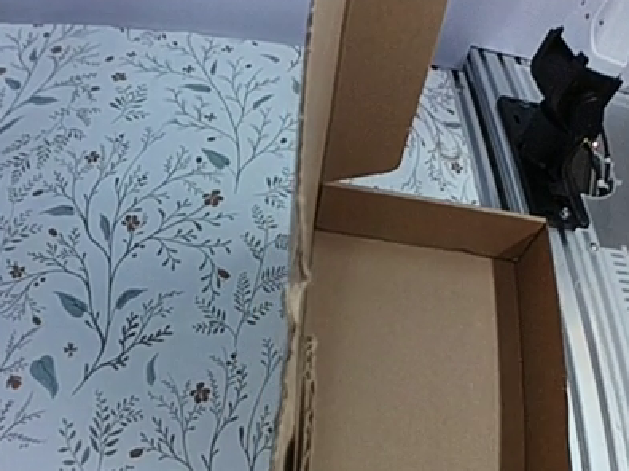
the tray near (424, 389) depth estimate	382 millimetres
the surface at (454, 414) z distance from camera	374 millimetres
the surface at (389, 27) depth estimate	271 millimetres
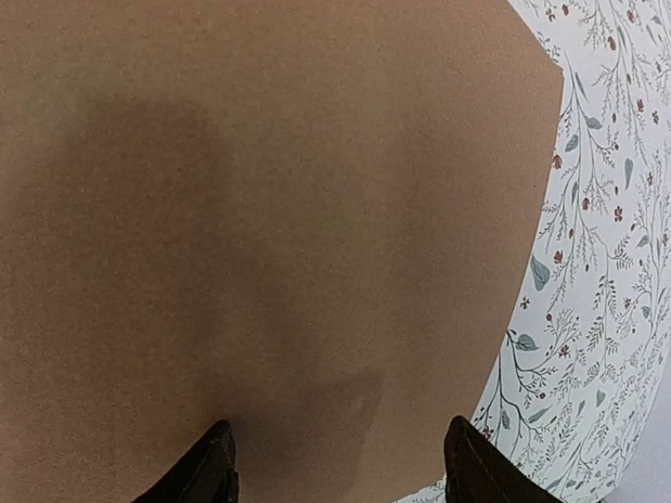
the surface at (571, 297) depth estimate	282 millimetres
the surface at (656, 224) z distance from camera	312 millimetres
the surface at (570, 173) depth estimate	258 millimetres
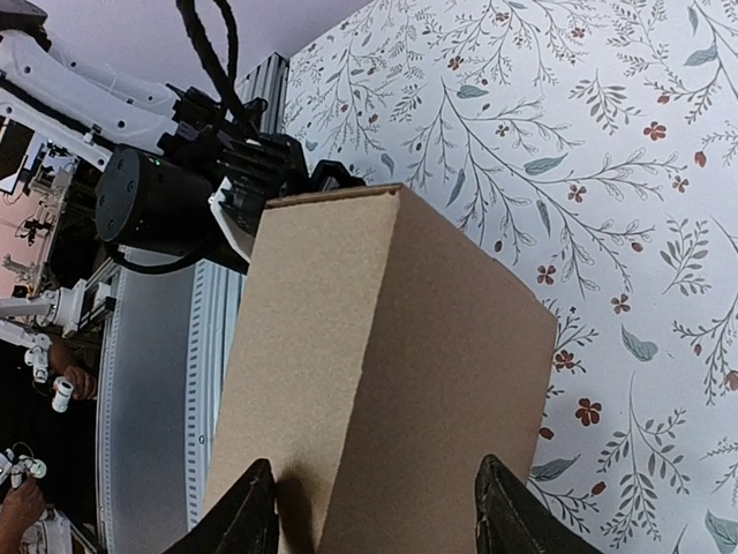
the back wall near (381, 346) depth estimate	98 millimetres
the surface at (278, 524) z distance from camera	92 millimetres
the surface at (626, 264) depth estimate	212 millimetres
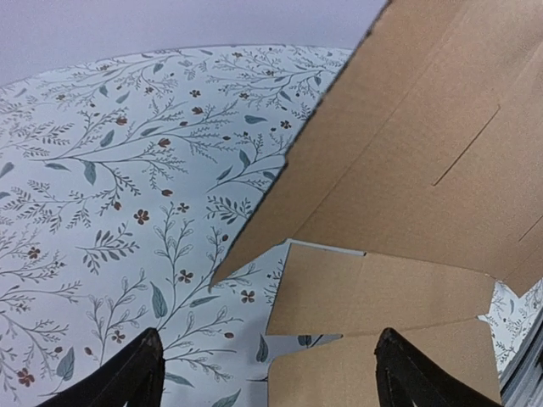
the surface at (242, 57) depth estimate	484 millimetres
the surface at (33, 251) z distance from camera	228 millimetres
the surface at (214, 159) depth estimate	343 millimetres
